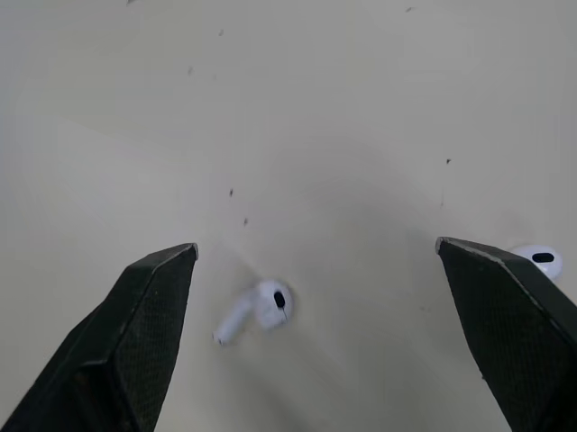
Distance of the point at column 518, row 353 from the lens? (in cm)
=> 6.8 cm, roughly.
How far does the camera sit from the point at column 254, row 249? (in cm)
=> Roughly 13.8 cm.
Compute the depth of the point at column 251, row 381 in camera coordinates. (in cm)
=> About 12.7 cm from the camera.
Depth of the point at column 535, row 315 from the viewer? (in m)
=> The camera is 0.063 m from the point at column 535, row 315.
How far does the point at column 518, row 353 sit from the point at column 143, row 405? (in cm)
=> Somewhere around 7.3 cm.
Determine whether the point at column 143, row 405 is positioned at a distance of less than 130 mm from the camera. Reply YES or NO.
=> YES
